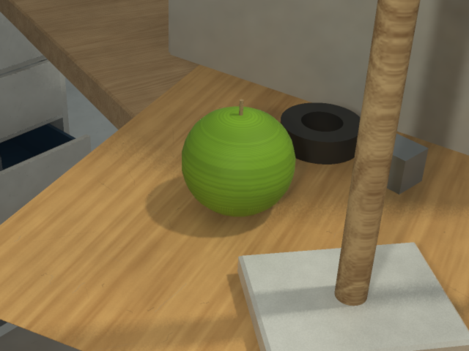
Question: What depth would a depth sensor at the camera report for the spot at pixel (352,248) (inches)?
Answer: From where the picture was taken, the spot at pixel (352,248) is about 15.6 in away.

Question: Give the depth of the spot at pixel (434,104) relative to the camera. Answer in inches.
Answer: The distance from the camera to the spot at pixel (434,104) is 23.1 in.

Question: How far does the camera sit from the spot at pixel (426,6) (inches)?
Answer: The spot at pixel (426,6) lies at roughly 22.0 in from the camera.

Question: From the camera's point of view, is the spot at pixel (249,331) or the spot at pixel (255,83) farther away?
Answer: In this photo, of the spot at pixel (255,83) and the spot at pixel (249,331), the more distant one is the spot at pixel (255,83).

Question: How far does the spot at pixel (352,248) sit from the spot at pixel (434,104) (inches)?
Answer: The segment joining the spot at pixel (434,104) and the spot at pixel (352,248) has a length of 9.1 in.

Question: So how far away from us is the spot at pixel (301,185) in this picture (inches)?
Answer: Relative to the camera, the spot at pixel (301,185) sits at a depth of 21.4 in.

